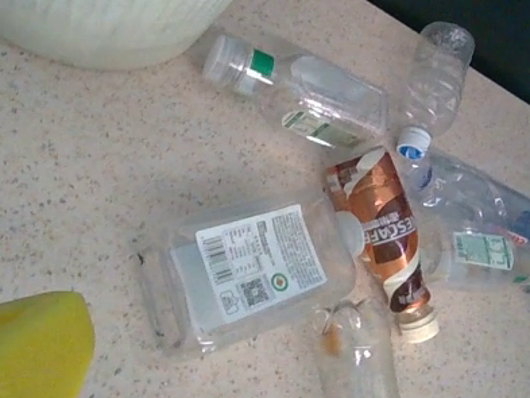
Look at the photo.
To drag the brown-labelled bottle near (385, 231) away from the flat bottle near (247, 270), should I pull it rightward in the picture?
A) yes
B) no
A) yes
From the camera's view, which of left or right makes the statement 'the brown-labelled bottle near (385, 231) lies to the ___ of the flat bottle near (247, 270)' true?
A) left
B) right
B) right
